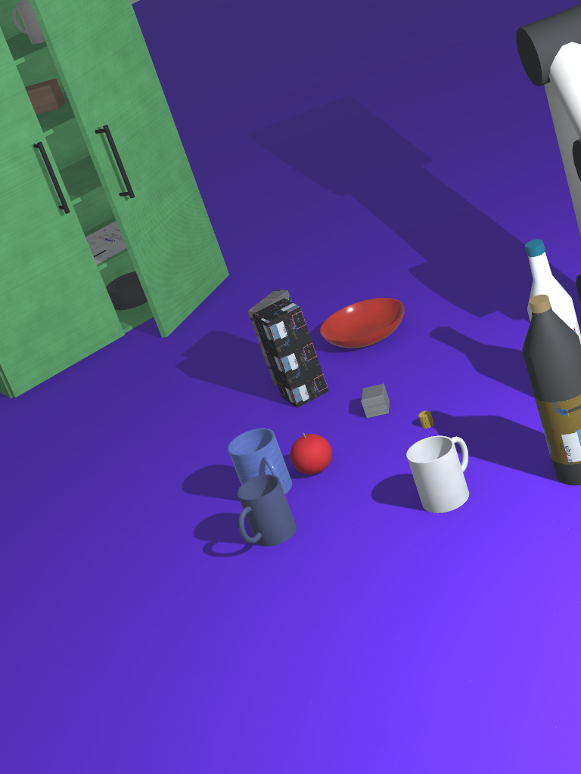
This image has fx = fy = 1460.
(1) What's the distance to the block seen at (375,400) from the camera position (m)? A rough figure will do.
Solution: 2.7 m or so.
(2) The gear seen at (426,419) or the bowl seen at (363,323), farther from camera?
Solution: The bowl is further.
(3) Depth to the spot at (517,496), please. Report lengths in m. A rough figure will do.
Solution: Estimated at 2.3 m.
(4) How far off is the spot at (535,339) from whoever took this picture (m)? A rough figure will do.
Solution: 2.2 m.
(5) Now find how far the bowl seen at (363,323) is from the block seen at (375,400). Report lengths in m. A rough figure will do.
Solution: About 0.4 m, straight-line.
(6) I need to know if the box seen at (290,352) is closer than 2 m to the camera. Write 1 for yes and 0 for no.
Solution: 0
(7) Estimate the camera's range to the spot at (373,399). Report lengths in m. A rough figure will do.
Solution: It's roughly 2.7 m from the lens.
